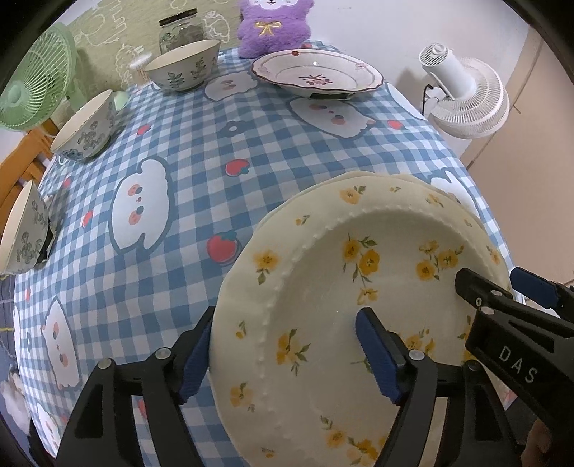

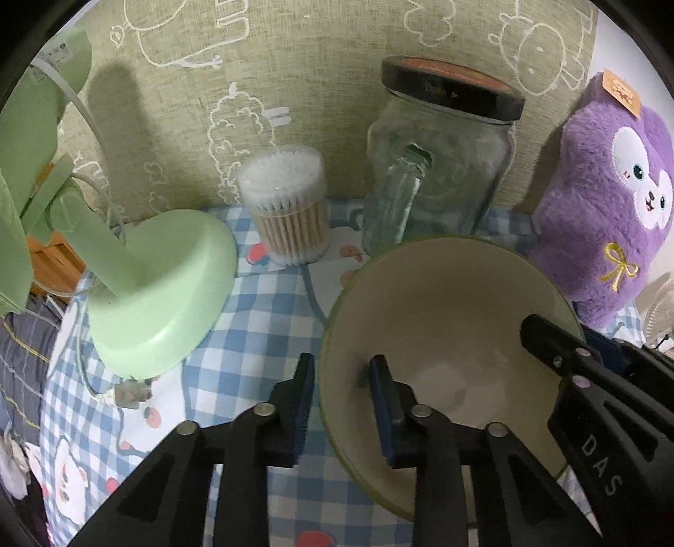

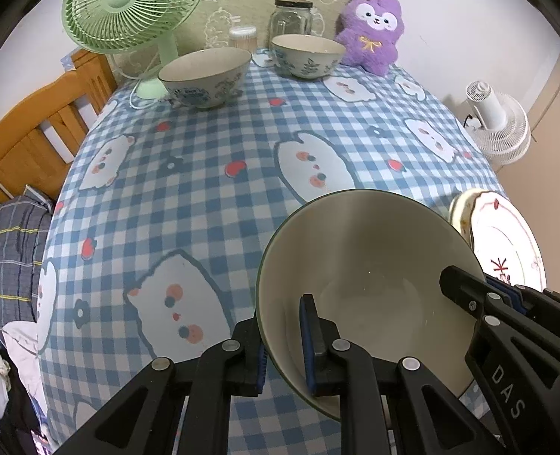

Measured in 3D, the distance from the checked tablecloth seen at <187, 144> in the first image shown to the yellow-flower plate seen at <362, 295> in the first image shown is 224 millimetres.
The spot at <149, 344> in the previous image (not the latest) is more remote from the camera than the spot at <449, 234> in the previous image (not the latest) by 29 millimetres.
